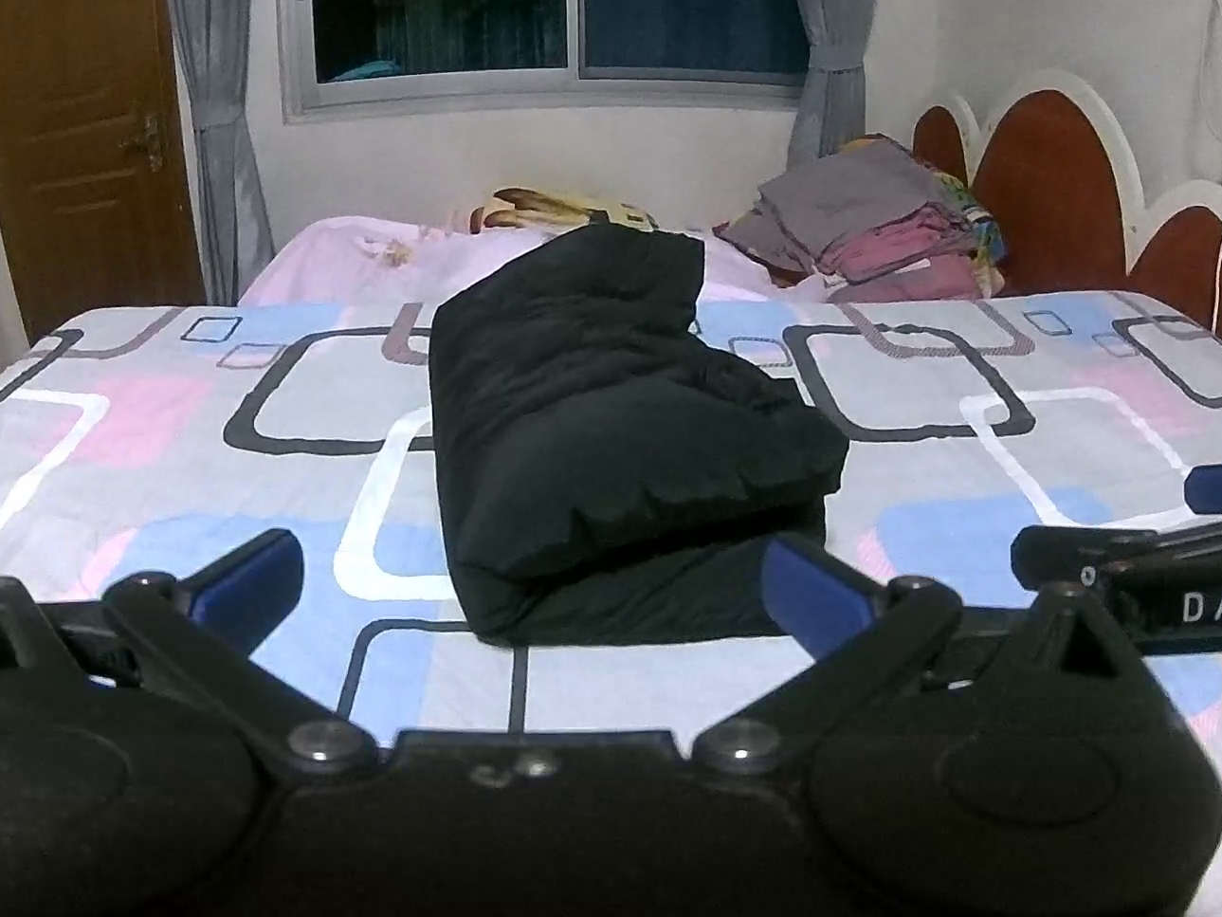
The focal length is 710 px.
> Which side of the red headboard at (x=1037, y=202) do I nudge, right or left, so it ends up closer to the middle of the image?
right
> If the door at (x=69, y=87) were pushed a little toward the left edge of the frame, would it get farther from the centre?
yes
